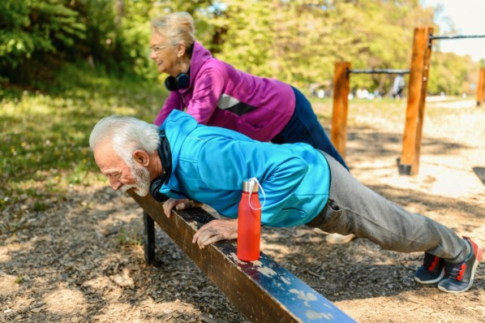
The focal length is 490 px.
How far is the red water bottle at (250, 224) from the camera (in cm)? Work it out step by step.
Endpoints: (251, 178), (248, 261)
Physical size ~ 34.3 cm
Apparent size = sqrt((251 - 248)**2 + (261 - 178)**2) = 83 px
Distance = focal length * physical size / apparent size = 490 * 34.3 / 83 = 202.5 cm
